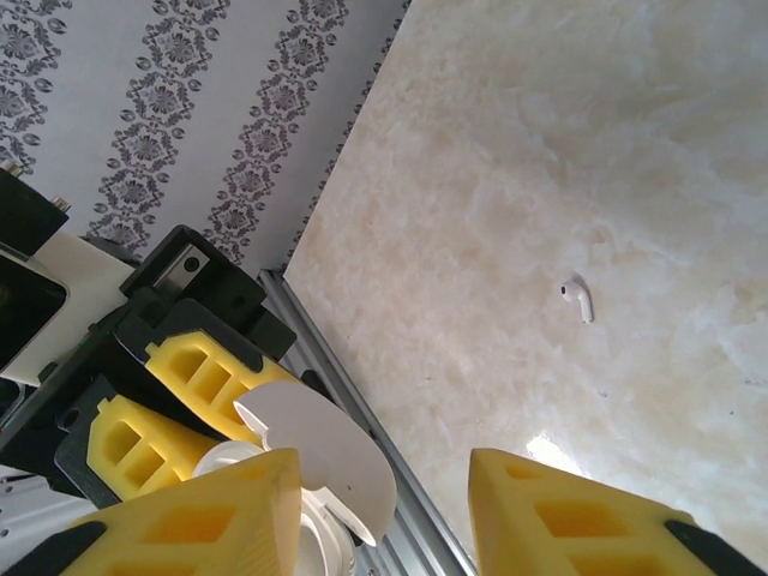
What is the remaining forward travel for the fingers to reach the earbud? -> 9.4 inches.
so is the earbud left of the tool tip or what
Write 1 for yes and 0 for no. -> 0
